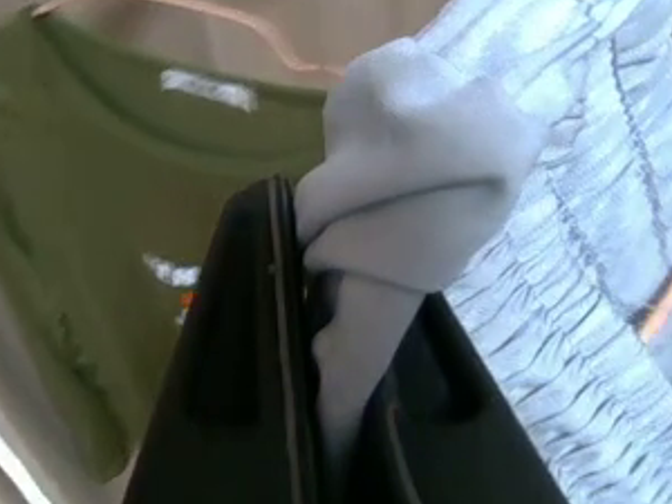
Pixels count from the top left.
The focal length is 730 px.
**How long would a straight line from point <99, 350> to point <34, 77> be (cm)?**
32.2

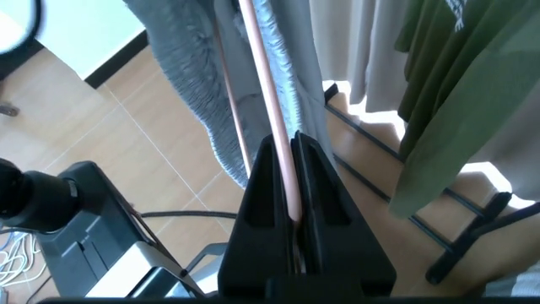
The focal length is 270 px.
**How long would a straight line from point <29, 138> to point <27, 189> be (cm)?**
179.4

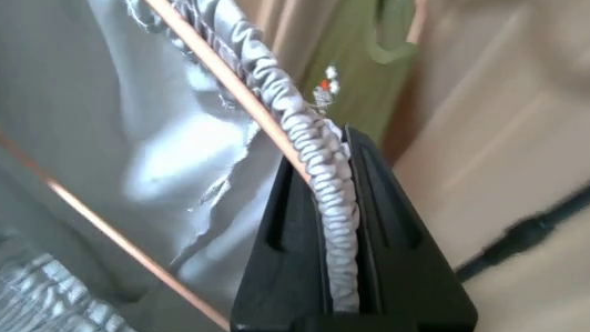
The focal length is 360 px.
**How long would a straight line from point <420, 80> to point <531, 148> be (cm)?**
19.3

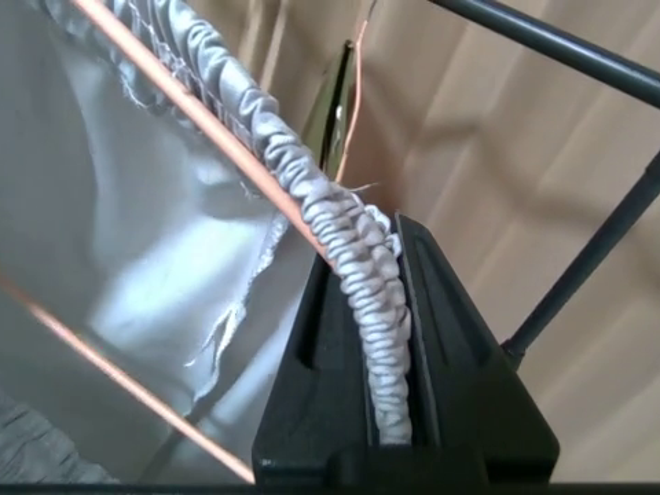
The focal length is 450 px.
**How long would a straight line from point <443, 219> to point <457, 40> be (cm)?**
23.3

